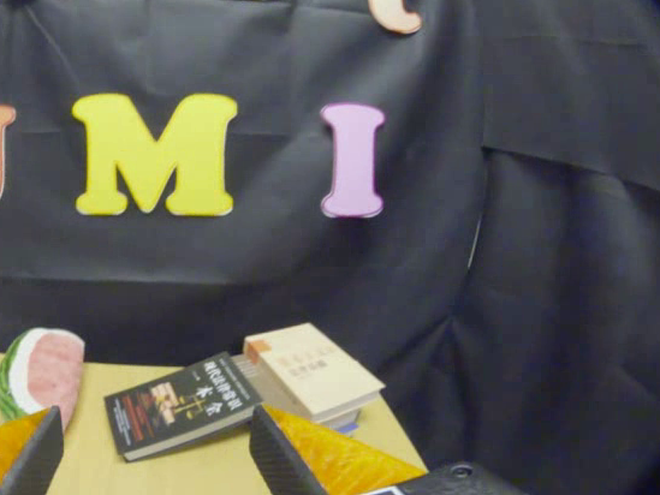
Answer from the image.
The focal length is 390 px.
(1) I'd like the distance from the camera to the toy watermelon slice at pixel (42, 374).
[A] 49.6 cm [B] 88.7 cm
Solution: [A] 49.6 cm
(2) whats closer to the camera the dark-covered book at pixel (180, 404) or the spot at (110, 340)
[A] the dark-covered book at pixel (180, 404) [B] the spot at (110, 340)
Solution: [A] the dark-covered book at pixel (180, 404)
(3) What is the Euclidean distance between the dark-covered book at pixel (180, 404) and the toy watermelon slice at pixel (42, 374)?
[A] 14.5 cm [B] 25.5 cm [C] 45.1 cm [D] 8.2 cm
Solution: [B] 25.5 cm
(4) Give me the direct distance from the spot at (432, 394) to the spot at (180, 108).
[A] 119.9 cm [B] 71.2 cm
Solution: [A] 119.9 cm
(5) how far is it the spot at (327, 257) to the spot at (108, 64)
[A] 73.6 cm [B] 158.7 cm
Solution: [A] 73.6 cm
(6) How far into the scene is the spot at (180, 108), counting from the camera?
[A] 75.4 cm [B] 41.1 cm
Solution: [A] 75.4 cm
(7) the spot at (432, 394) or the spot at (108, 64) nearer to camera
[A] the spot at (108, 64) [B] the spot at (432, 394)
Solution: [A] the spot at (108, 64)
